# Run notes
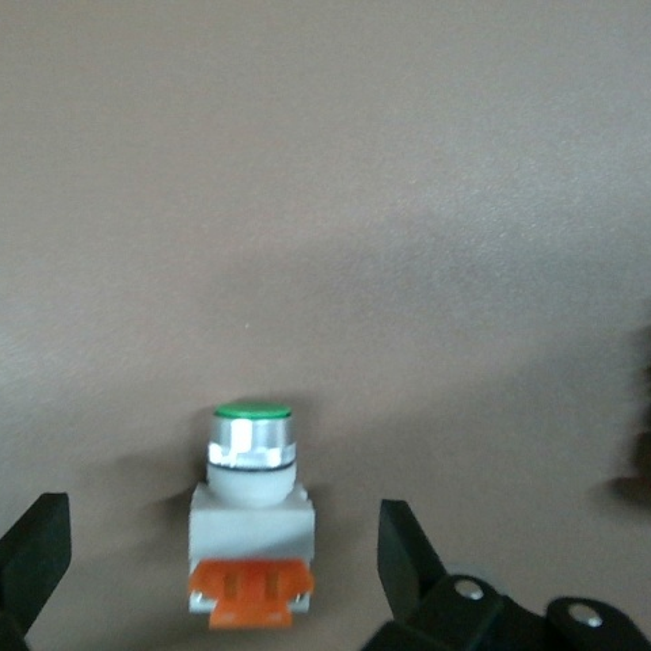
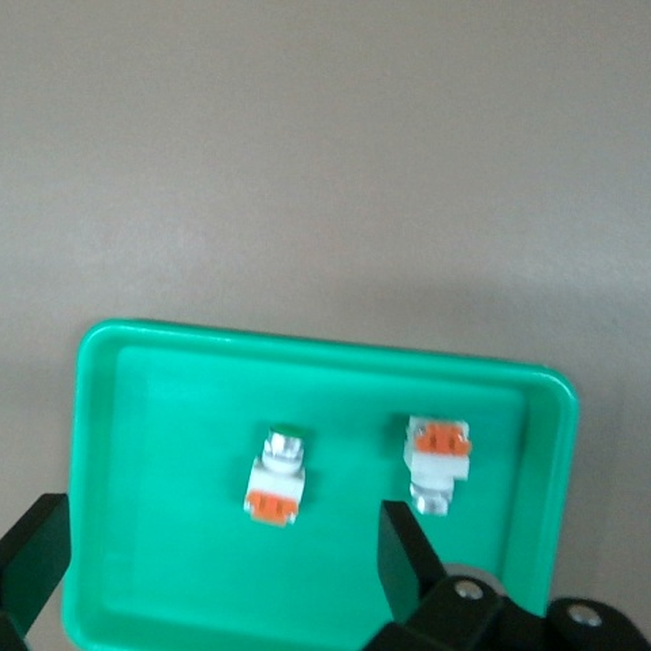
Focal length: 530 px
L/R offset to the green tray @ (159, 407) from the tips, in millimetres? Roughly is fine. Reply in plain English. Around 63 mm to the left.
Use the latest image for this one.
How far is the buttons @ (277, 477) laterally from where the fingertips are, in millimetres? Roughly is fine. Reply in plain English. It's 23 mm to the right.
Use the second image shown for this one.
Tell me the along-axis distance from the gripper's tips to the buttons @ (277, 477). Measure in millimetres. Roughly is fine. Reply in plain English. Estimated 186 mm.
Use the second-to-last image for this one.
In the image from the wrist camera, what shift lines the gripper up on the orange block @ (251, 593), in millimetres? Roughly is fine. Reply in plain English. Slide 9 mm to the right and 11 mm down.
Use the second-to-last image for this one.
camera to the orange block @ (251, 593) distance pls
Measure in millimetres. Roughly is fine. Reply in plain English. It's 150 mm away.
